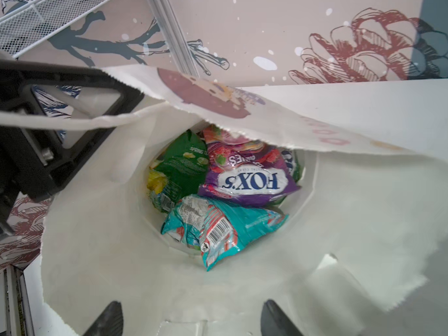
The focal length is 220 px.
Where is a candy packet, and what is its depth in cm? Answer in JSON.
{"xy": [214, 225], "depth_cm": 27.2}
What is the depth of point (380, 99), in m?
0.382
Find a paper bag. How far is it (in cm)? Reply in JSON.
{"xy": [179, 319], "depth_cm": 19.2}
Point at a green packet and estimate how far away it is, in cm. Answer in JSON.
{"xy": [179, 168], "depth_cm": 31.9}
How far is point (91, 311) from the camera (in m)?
0.169
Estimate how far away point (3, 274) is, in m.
0.552
